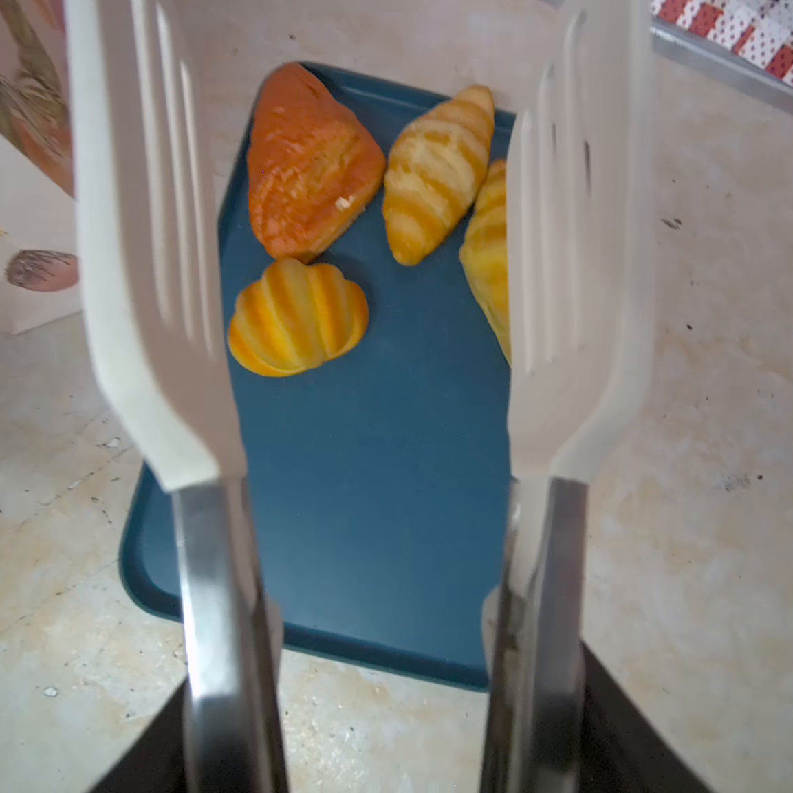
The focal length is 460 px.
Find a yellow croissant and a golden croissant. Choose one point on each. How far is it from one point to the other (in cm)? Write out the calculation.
Yellow croissant: pixel (441, 149), depth ≈ 30.7 cm
Golden croissant: pixel (299, 313), depth ≈ 27.8 cm
Offset in the image plane ≈ 13.7 cm
Depth offset = 30.7 − 27.8 = 2.9 cm
Distance = √(offset in the image plane² + depth offset²) = √(13.7² + 2.9²) = 14.0 cm
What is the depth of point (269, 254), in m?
0.319
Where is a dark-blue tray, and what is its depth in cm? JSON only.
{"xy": [377, 439], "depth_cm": 31.5}
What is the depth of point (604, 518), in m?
0.320
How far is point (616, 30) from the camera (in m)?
0.071
